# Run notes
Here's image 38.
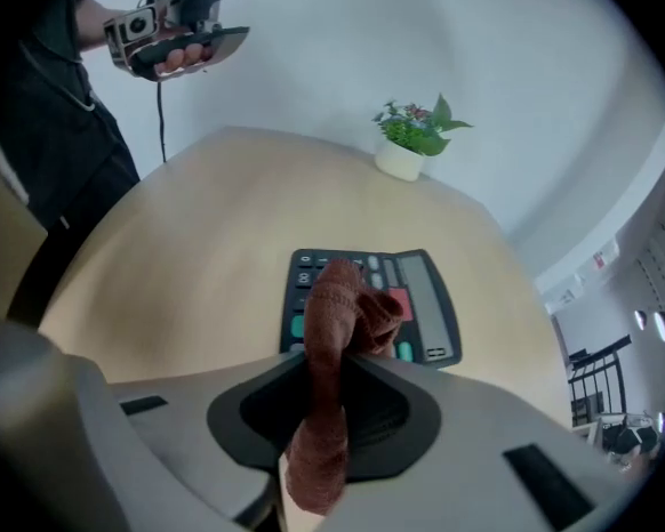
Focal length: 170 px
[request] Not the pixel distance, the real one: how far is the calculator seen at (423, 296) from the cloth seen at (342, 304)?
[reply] 9.0 cm.
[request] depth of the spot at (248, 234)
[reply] 18.5 cm.
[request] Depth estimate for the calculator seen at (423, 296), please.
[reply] 14.6 cm.
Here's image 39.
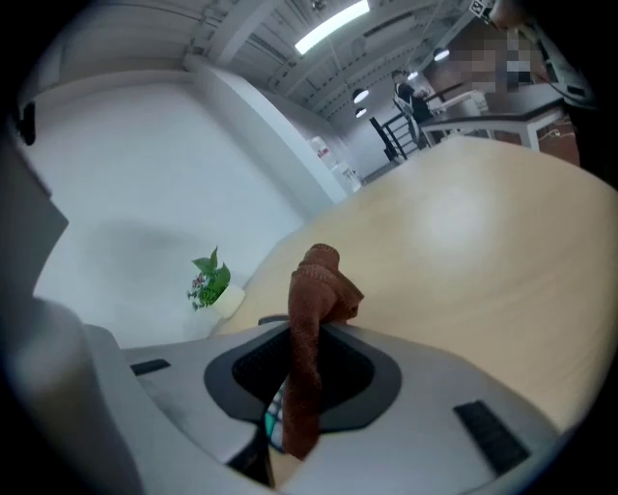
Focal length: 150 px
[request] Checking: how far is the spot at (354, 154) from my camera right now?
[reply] 483.5 cm.
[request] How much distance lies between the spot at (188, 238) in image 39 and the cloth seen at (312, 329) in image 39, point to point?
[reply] 71.6 cm.
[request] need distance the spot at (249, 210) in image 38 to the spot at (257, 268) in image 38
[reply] 9.4 cm.
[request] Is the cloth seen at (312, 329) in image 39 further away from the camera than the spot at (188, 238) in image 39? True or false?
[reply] False.
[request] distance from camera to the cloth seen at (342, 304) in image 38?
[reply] 9.9 cm.
